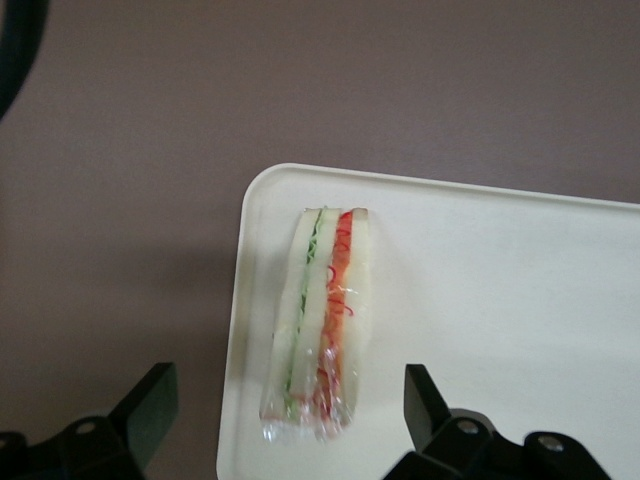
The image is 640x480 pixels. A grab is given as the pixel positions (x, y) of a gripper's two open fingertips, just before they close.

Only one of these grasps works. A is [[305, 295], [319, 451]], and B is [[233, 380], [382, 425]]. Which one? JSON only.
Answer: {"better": "B", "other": "slips"}

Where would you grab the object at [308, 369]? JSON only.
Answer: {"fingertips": [[239, 362], [389, 370]]}

